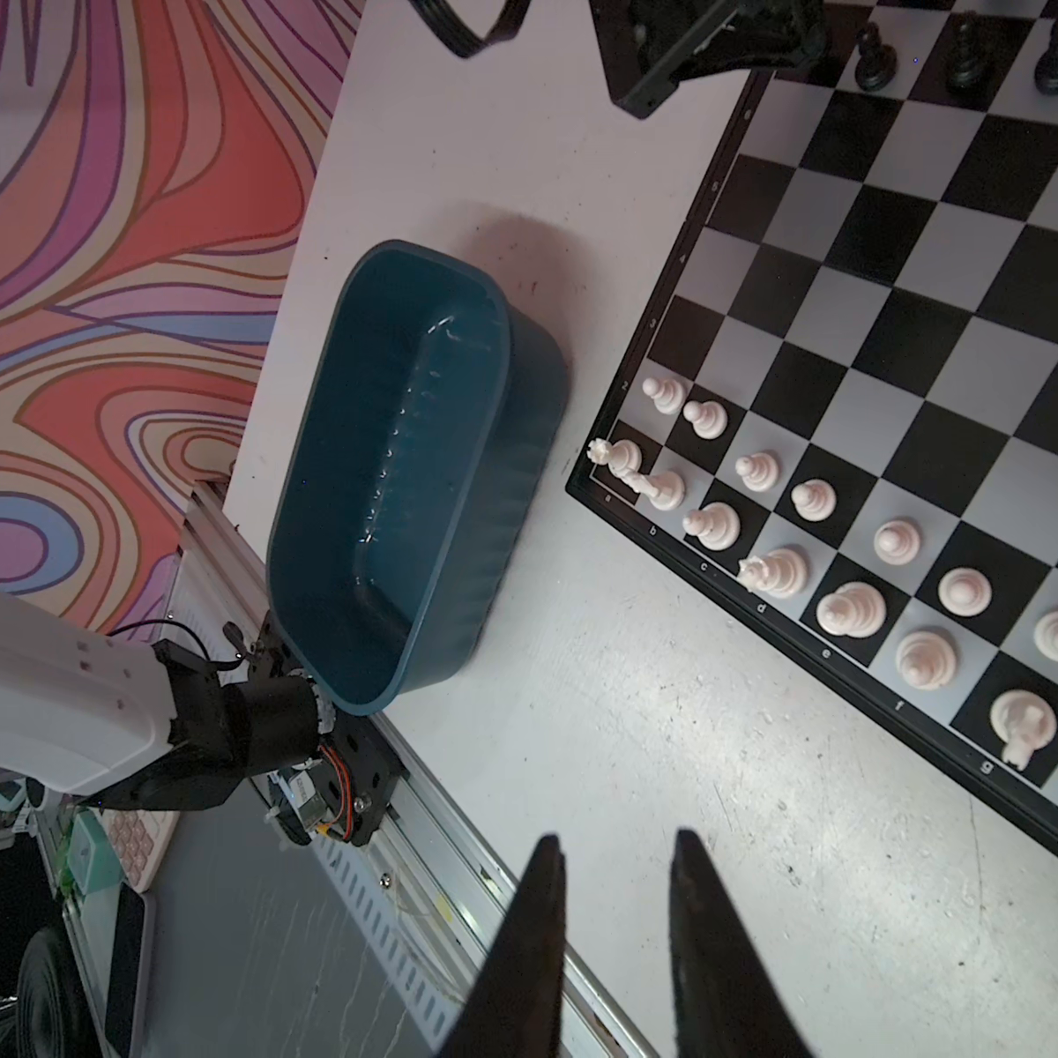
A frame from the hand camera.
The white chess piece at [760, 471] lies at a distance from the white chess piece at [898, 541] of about 2.4 inches.
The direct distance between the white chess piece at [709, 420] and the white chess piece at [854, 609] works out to 4.1 inches.
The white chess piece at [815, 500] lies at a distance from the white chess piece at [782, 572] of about 1.2 inches.
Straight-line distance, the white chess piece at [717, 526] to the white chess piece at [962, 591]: 3.8 inches.
